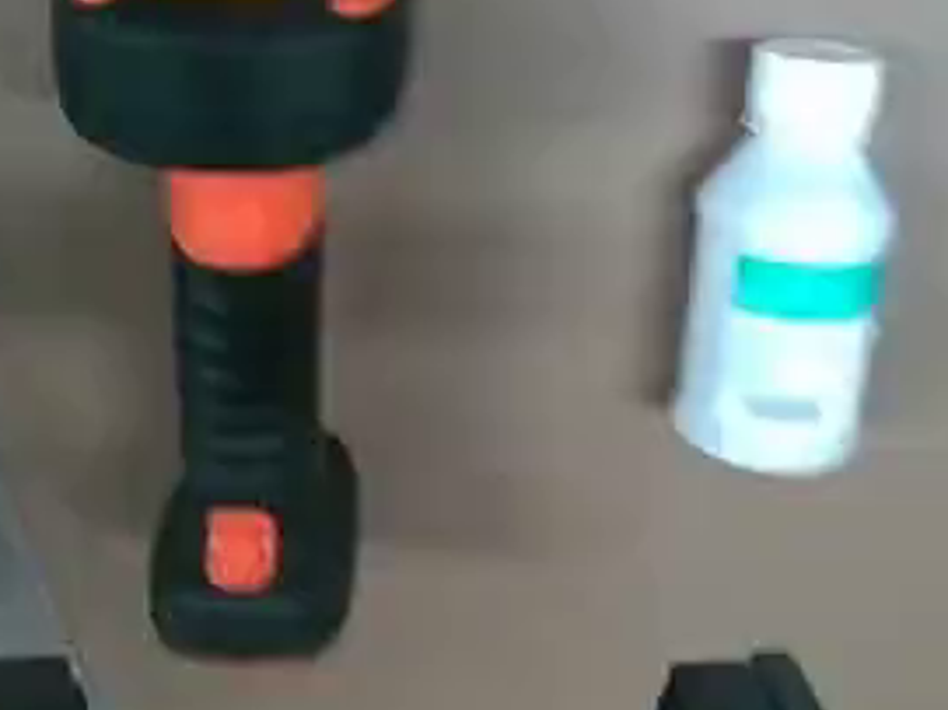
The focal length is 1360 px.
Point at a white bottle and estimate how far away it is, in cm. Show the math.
Pixel: (795, 222)
Endpoints: (767, 469), (815, 45)
Size in the image = sqrt((815 - 767)^2 + (469 - 45)^2) = 427 px
Actual size ≈ 10.1 cm
Distance from the camera = focal length * actual size / size in the image = 1360 * 10.1 / 427 = 32.2 cm
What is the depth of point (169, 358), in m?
0.37
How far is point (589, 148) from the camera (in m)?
0.34
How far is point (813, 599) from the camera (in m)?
0.39
